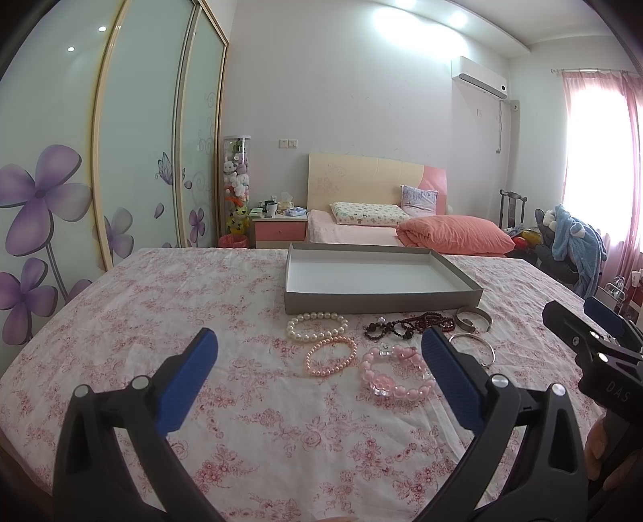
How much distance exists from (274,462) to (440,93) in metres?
3.121

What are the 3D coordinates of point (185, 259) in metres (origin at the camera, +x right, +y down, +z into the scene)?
(-0.302, -0.005, 0.492)

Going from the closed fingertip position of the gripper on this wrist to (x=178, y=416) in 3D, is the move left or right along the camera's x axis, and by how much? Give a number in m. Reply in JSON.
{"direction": "left", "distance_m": 0.048}

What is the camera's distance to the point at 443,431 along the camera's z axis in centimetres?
16.7

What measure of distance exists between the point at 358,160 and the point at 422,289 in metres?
2.105

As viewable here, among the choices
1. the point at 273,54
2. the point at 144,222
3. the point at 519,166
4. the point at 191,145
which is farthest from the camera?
the point at 519,166

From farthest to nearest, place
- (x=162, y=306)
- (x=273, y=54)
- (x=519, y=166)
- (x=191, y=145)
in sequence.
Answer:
(x=519, y=166), (x=273, y=54), (x=191, y=145), (x=162, y=306)

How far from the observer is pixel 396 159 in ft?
7.649

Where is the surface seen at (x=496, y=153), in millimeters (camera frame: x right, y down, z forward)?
(2282, -1411, 2363)

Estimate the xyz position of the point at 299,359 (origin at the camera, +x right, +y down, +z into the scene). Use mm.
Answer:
(-23, 109, 260)

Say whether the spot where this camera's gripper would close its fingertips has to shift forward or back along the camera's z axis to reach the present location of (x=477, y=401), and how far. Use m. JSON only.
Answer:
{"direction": "back", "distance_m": 0.074}

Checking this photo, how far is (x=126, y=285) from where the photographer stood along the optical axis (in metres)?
0.364

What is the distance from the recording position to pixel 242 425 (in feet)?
0.571

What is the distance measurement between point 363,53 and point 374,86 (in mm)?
427

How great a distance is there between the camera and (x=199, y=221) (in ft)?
5.990

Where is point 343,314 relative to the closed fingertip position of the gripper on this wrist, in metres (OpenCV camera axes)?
(0.033, 0.041, 0.217)

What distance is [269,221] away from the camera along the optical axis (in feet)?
6.828

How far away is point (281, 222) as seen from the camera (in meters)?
2.093

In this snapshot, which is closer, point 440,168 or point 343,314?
point 343,314

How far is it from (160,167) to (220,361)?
1.410 metres

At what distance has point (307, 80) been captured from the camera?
1.939 metres

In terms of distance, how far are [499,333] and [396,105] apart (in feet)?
8.378

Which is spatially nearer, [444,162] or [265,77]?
[265,77]

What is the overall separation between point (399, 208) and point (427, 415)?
2278 mm

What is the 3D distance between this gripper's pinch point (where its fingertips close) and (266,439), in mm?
127

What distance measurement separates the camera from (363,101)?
207.3 centimetres
